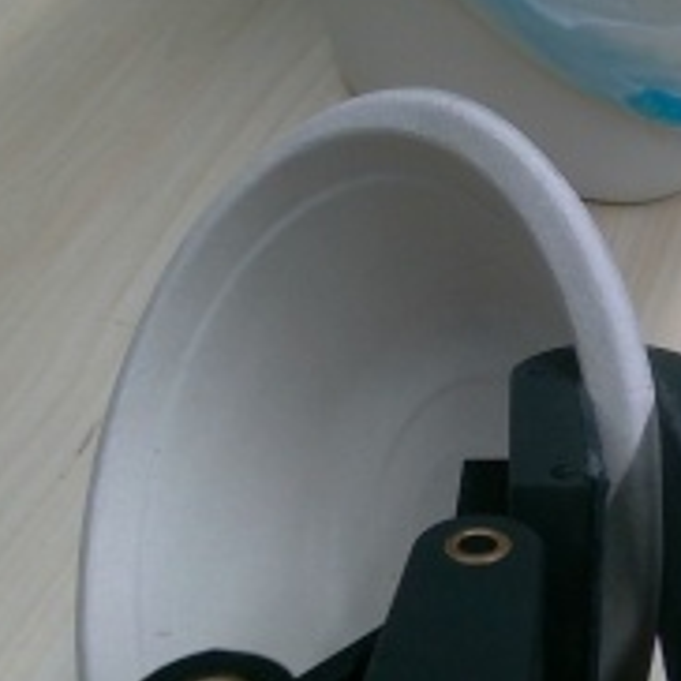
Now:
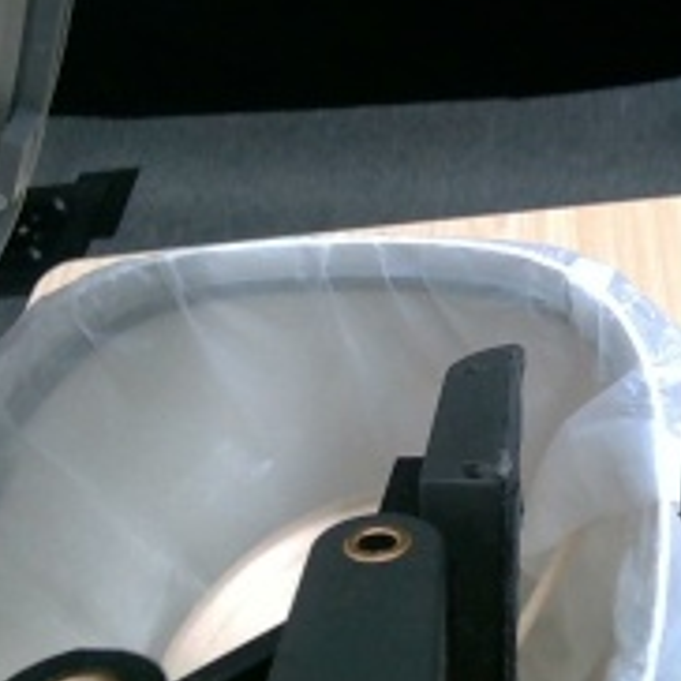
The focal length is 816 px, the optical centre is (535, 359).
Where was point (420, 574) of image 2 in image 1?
on the gripper
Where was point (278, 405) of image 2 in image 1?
out of view
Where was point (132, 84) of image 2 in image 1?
out of view
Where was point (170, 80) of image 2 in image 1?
out of view
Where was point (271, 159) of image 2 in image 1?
out of view
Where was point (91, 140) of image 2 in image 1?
out of view
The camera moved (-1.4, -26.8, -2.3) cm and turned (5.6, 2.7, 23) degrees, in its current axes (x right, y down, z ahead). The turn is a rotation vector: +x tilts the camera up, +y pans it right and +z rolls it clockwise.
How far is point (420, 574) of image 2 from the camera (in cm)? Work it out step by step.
Same point in image 1: it moves with the camera, so can't triangulate
Depth ≈ 6.7 cm
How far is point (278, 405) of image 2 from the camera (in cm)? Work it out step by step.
Same point in image 1: out of view, so can't triangulate
Depth ≈ 30.5 cm
